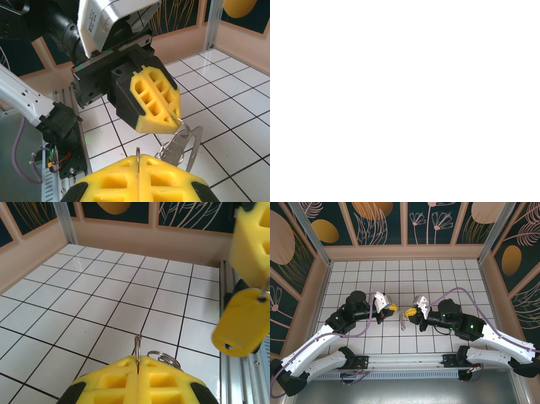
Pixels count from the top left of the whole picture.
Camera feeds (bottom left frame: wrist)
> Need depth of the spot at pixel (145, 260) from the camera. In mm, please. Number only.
703
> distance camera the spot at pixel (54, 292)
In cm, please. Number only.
57.1
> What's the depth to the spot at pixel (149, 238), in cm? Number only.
73.1
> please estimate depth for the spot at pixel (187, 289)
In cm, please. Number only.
56.7
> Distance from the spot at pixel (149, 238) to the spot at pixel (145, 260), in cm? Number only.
11.0
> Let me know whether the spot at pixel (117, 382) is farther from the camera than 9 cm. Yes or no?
No.
